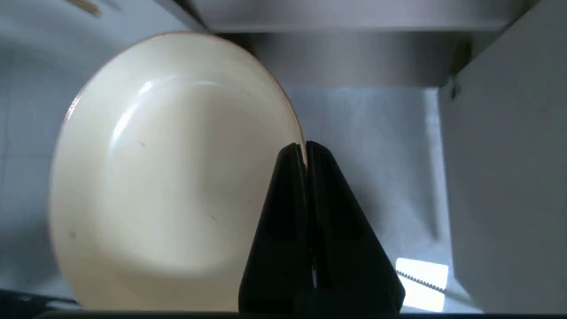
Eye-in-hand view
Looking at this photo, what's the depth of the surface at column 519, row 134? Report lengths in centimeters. 30.4 centimeters
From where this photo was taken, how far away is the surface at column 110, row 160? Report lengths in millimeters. 172 millimeters
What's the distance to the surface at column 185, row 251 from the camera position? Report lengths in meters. 0.168 meters
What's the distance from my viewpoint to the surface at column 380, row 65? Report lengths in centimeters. 63.6 centimeters
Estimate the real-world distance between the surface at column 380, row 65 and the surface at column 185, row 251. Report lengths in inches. 23.5 inches
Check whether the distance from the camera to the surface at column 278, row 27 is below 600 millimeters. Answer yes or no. Yes
